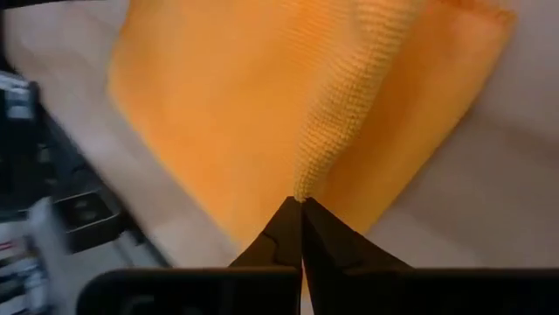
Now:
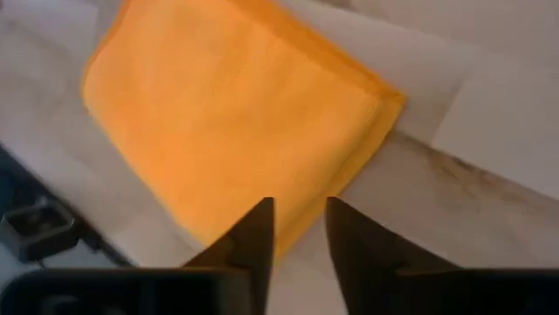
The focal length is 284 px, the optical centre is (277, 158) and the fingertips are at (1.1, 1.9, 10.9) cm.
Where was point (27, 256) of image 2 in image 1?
[73, 247]
